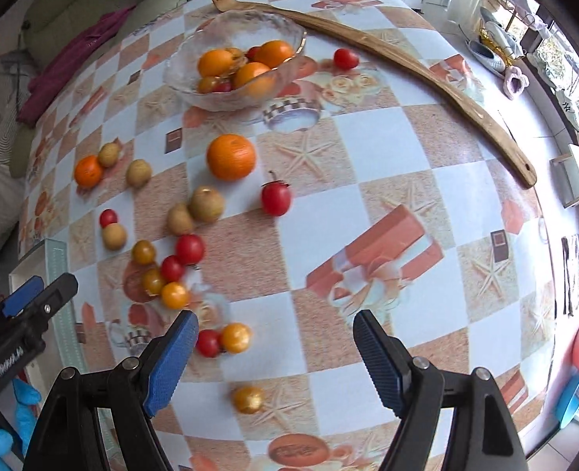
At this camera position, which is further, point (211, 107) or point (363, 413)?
point (211, 107)

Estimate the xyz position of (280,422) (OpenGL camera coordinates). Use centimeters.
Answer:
(-0.5, -14.7, -14.9)

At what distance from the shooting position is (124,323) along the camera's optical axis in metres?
0.180

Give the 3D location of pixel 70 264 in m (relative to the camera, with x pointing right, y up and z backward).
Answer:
(-0.268, -0.030, -0.203)

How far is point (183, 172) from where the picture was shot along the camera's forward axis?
19.3 cm

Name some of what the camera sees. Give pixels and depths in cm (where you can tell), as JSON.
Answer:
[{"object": "stemmed red tomato", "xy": [276, 198], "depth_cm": 15.9}, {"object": "glass bowl", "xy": [187, 88]}, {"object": "long wooden back scratcher", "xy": [417, 69], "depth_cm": 16.7}]

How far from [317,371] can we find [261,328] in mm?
52

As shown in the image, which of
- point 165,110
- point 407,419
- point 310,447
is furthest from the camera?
point 165,110

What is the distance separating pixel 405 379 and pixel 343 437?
13.8cm

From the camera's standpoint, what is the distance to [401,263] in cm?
15.8

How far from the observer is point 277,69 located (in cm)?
14.2

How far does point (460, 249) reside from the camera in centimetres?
15.2

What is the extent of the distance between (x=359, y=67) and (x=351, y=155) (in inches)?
4.17

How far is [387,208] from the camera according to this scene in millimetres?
165

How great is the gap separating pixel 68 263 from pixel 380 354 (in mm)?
333

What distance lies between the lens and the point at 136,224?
0.193 metres

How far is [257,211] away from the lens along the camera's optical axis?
17.8 cm

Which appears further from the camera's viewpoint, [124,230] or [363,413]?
[124,230]
